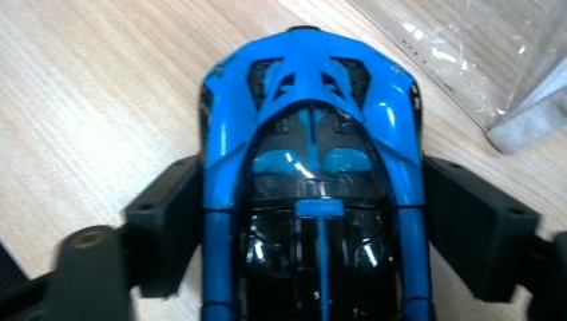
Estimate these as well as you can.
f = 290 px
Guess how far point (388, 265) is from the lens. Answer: It's roughly 6.8 centimeters from the lens.
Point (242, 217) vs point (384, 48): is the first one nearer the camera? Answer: yep
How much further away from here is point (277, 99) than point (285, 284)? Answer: It's 2.4 centimeters deeper.
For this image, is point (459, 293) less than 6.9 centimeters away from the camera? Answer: nope
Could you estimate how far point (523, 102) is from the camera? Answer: It's roughly 11.3 centimeters from the lens.
